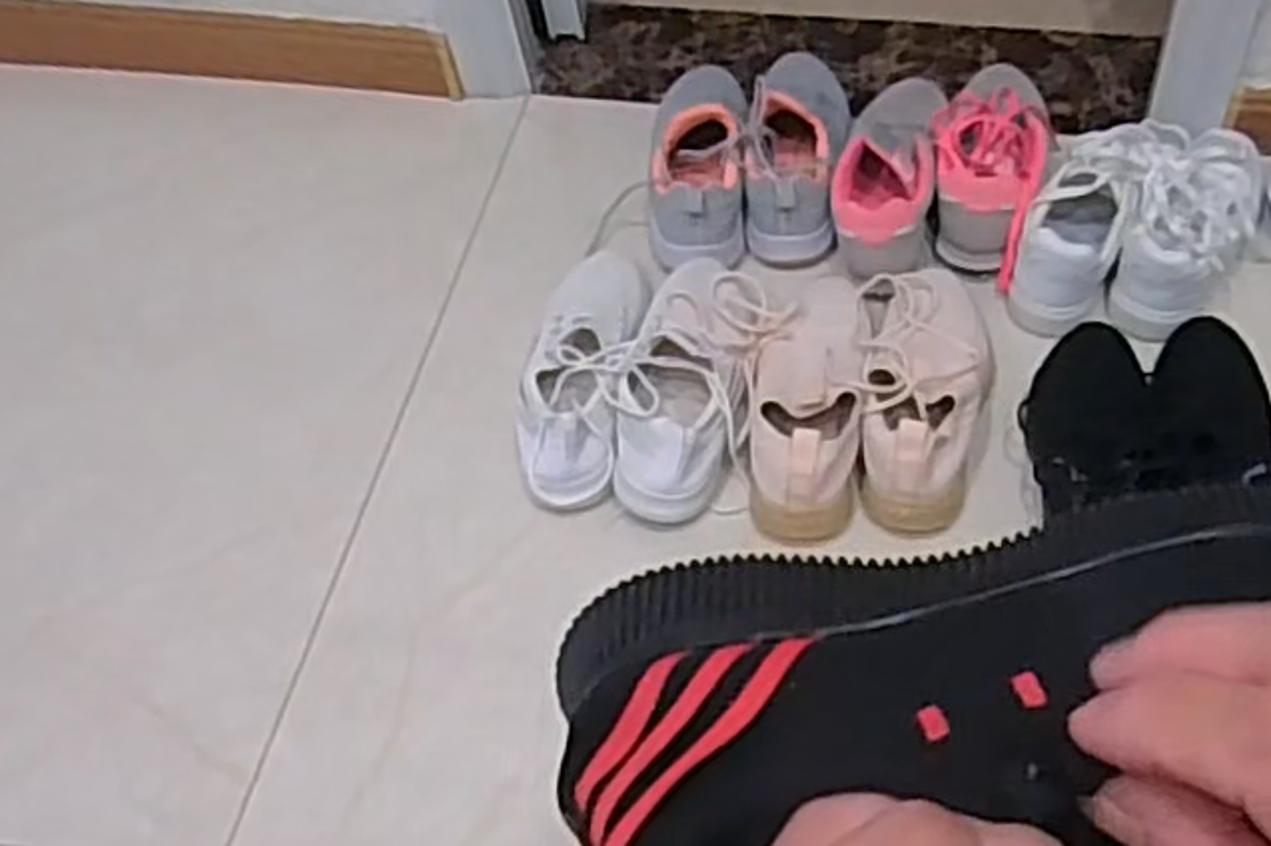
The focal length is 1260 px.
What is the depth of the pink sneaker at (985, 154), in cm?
114.7
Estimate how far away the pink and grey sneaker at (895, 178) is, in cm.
114.4
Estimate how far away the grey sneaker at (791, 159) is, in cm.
115.6
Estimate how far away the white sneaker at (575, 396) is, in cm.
102.9
